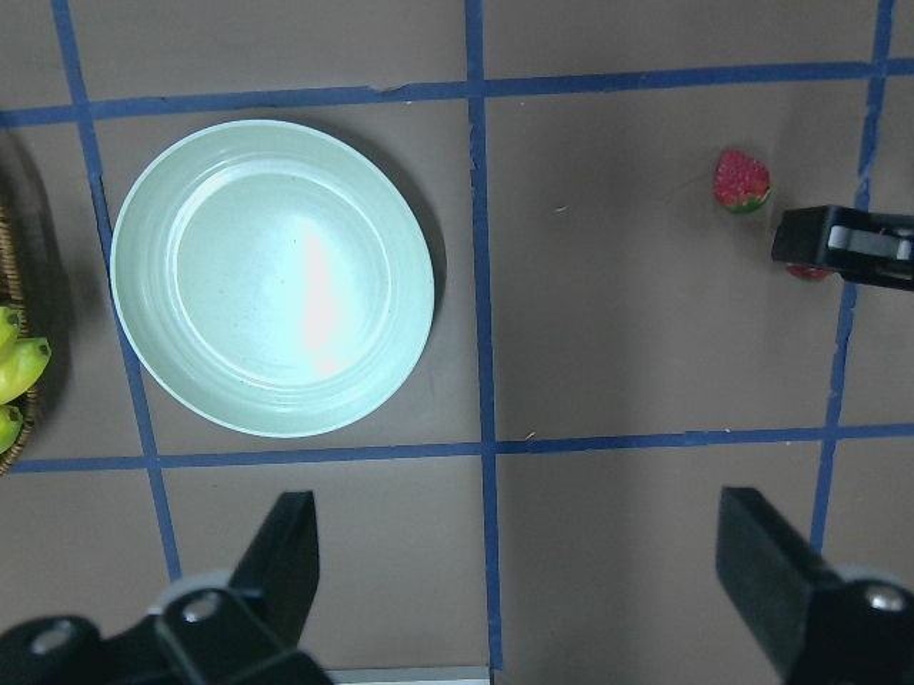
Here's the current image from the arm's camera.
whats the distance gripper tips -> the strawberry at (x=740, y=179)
30 cm.
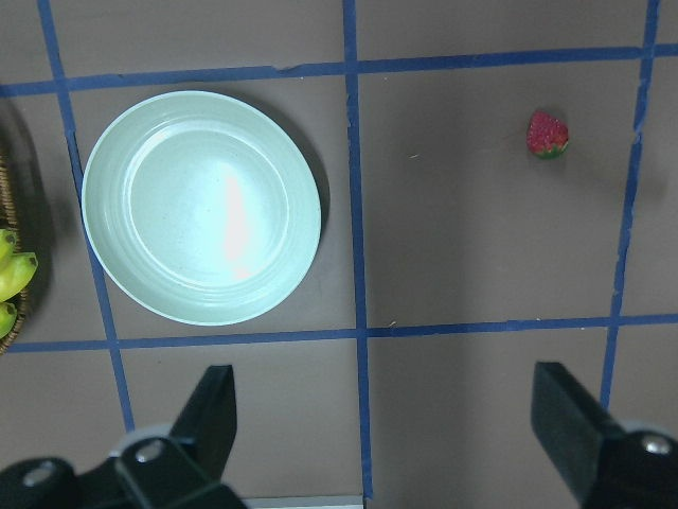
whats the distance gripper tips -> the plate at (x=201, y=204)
31 cm.
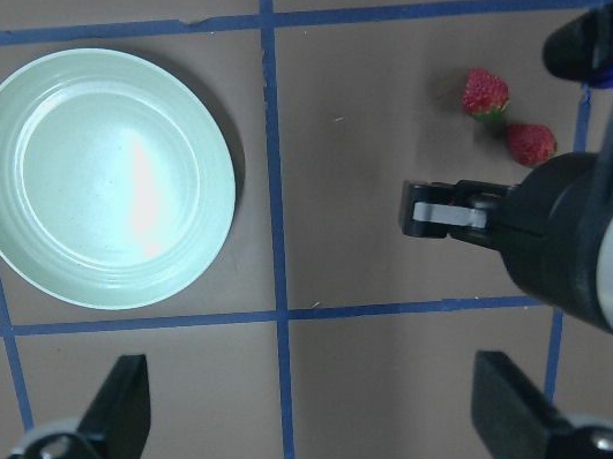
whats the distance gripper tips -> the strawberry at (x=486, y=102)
29 cm.
